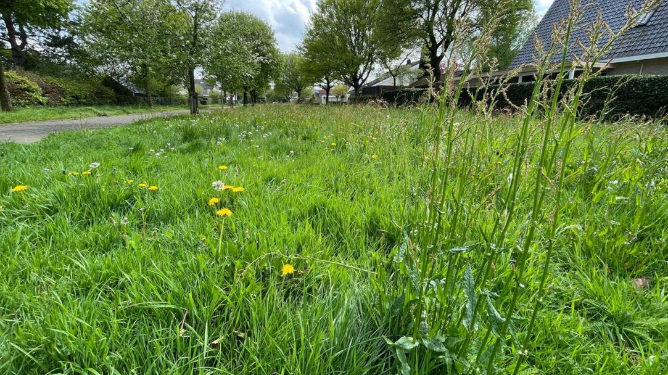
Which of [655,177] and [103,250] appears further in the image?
[655,177]

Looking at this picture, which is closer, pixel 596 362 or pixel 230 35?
pixel 596 362

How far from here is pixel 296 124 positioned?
20.0 ft

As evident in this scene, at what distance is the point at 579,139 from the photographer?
12.8ft

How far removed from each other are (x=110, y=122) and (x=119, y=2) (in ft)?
16.9

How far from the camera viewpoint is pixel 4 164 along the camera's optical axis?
319 centimetres

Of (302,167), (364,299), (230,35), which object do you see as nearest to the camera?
(364,299)

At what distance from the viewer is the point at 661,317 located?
4.14 feet

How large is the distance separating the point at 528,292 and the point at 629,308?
0.42 metres

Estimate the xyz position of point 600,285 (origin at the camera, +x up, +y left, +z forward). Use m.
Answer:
(-0.49, -1.33, 1.41)

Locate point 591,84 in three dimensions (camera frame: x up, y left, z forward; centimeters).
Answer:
(365, -913, 1005)

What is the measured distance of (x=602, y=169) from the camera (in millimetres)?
2405

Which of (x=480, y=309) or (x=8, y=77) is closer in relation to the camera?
(x=480, y=309)

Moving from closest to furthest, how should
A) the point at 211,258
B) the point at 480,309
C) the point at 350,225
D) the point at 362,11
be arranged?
the point at 480,309
the point at 211,258
the point at 350,225
the point at 362,11

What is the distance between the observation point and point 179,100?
39.7 metres

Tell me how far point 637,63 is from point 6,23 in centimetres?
4081

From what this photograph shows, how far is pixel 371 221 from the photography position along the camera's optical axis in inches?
80.6

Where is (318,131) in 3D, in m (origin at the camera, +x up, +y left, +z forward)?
(1.04, 0.29, 5.29)

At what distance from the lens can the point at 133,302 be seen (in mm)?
1243

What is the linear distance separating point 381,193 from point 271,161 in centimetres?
164

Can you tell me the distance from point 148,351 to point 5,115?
17305 mm

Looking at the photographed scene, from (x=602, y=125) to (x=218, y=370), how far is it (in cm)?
645

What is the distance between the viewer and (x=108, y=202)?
227cm
